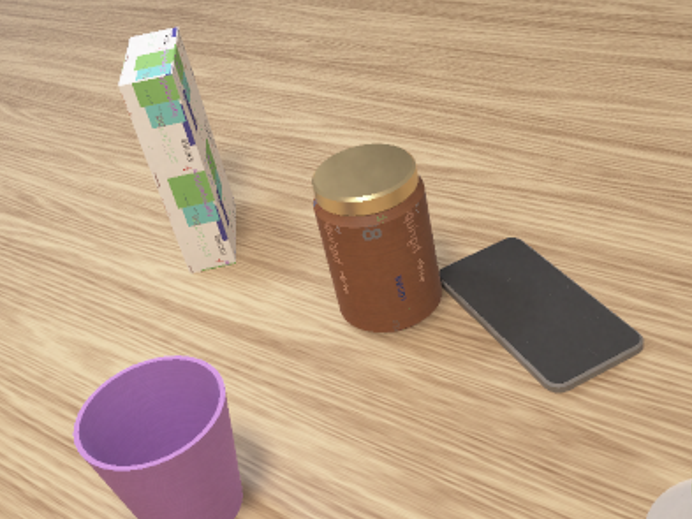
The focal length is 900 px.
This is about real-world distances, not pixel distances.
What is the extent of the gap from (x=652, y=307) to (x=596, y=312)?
4.1 centimetres

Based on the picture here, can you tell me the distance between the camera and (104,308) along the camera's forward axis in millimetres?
743

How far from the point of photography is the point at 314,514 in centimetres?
53.3

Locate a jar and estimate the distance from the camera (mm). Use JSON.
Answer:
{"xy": [377, 236], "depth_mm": 592}

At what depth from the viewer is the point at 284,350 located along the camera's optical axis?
65.7cm

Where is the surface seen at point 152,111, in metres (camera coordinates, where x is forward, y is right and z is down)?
(0.671, -0.142, -0.109)

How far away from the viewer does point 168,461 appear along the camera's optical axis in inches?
18.68

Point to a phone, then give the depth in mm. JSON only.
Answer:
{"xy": [539, 314], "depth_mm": 622}

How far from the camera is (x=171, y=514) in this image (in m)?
0.506

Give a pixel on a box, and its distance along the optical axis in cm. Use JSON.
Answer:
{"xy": [180, 148], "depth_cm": 69.0}

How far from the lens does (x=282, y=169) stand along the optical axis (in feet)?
2.851

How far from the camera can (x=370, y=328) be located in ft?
2.110

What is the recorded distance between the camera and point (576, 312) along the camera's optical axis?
2.020 feet

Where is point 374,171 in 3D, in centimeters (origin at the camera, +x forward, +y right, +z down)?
(60.2, 1.9, -5.9)
